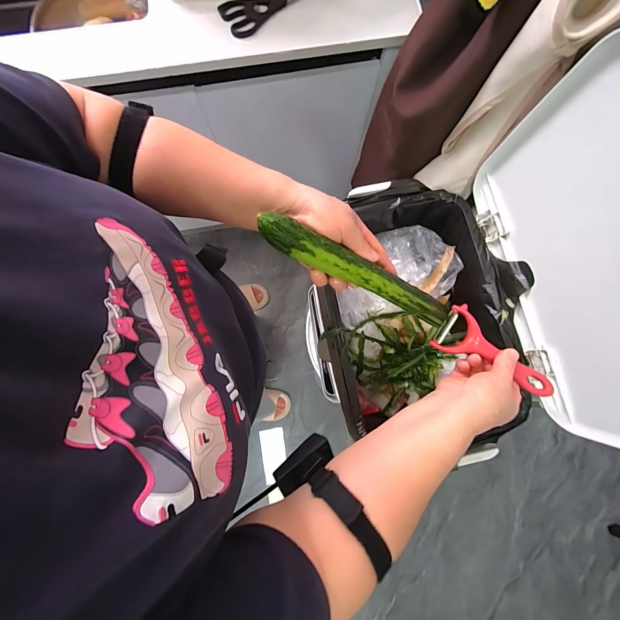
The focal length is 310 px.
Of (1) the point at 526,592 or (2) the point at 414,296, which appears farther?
(1) the point at 526,592

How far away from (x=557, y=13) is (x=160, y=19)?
0.62 metres

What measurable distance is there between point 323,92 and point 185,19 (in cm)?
28.6

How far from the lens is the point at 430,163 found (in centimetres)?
50.8

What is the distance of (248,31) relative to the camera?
545 mm

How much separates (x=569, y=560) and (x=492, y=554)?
285 millimetres

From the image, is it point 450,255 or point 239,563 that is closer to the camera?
point 239,563

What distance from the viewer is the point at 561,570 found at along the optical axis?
3.782ft

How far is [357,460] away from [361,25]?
2.361 ft

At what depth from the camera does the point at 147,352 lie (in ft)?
0.63

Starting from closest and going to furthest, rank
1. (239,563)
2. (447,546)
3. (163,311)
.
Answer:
(163,311), (239,563), (447,546)

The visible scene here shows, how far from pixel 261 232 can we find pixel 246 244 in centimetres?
111.5

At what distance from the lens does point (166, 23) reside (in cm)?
53.8

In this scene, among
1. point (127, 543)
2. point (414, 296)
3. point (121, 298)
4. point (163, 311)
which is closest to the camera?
point (127, 543)

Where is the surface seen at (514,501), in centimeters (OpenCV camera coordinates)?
(72.1, 66.9, 116.3)

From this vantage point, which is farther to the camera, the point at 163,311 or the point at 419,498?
the point at 419,498

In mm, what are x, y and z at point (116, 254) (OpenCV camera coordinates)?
(-118, -35, 188)

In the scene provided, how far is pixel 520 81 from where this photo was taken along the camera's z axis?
13.39 inches

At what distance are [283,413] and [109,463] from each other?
1.06 metres

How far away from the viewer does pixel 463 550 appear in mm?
1140

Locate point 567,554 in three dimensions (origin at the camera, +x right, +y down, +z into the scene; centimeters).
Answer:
(89.9, 85.1, 116.8)

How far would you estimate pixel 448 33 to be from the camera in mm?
362

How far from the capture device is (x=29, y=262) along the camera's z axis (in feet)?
0.48
